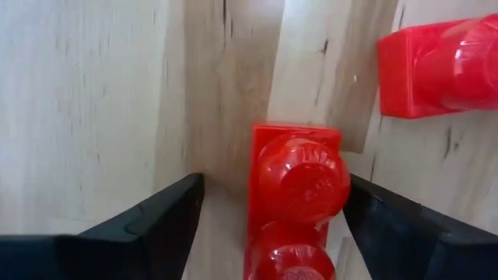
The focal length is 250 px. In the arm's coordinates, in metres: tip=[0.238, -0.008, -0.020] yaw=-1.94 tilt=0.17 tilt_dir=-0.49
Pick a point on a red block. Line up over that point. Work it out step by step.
Red block: at (298, 194)
Spot straight below the gripper: (273, 186)
Offset right in the image: about 0.003 m
Offset up in the image: about 0.012 m, ignoring height (the point only appears below the landing spot because of the viewpoint)
Image right, in the arm's axes = (cos(yaw), sin(yaw)) = (cos(-1.94), sin(-1.94)) = (-0.361, -0.933)
Image up, in the arm's axes = (-sin(yaw), cos(yaw)) = (0.933, -0.361)
Move = offset right * image right + offset up * image up = 0.003 * (-0.361, -0.933) + 0.012 * (0.933, -0.361) = (0.010, -0.007) m
Goal = tip + move = (0.238, -0.008) + (0.010, -0.007) = (0.248, -0.015) m
Length of the move = sqrt(0.010^2 + (-0.007)^2) = 0.012 m
Lined up already (within 0.02 m)? 0.012 < 0.02, so yes
